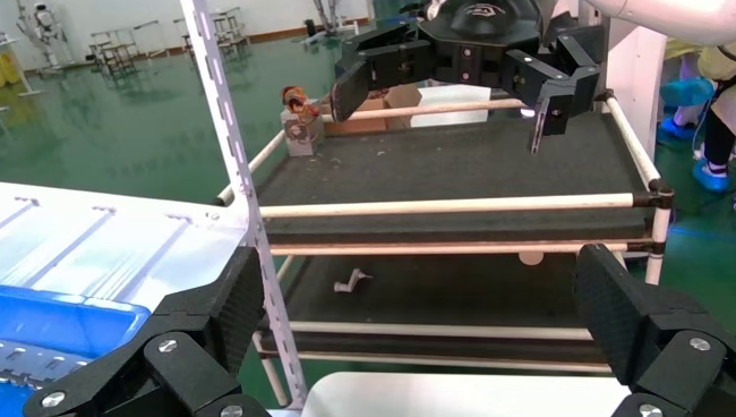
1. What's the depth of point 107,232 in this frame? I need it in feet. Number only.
2.2
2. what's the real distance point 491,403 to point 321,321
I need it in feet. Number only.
2.8
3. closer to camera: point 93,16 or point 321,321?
point 321,321
